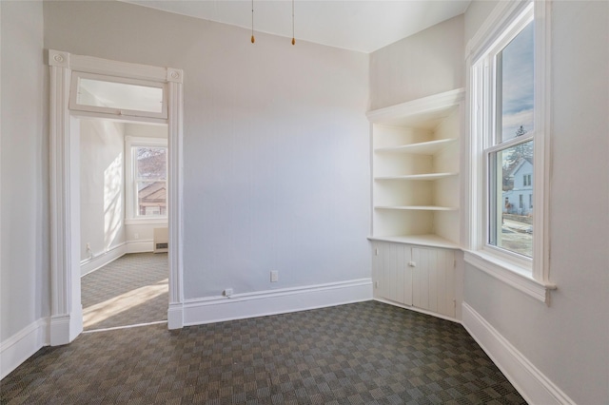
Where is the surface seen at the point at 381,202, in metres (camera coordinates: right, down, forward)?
(0.94, -0.01, 2.95)

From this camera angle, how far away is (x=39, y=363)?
1791 millimetres

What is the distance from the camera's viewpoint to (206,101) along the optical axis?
2.38m

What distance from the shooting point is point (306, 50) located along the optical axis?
2.69m

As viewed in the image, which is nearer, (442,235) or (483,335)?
(483,335)

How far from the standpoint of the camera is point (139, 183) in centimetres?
524

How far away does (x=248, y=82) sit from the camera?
8.23 ft

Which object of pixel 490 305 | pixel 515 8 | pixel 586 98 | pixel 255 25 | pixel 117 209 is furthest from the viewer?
pixel 117 209

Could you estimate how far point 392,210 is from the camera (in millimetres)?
2984

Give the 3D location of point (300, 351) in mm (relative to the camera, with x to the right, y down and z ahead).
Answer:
(-34, 1190, 1926)

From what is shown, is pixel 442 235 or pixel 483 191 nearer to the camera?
pixel 483 191

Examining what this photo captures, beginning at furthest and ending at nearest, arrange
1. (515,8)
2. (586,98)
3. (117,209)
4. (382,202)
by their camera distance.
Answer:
(117,209) > (382,202) > (515,8) > (586,98)

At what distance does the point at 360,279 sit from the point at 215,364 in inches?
68.4

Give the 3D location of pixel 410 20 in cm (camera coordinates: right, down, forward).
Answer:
(106, -182, 241)

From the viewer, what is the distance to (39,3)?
6.47ft

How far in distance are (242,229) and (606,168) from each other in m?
2.48

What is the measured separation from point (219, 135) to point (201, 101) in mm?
362

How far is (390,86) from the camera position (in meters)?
2.78

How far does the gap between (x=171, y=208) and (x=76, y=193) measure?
32.6 inches

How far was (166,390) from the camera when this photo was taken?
154 cm

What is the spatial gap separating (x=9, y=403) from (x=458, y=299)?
11.1ft

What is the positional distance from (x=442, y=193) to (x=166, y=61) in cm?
323

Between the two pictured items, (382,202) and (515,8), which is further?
(382,202)
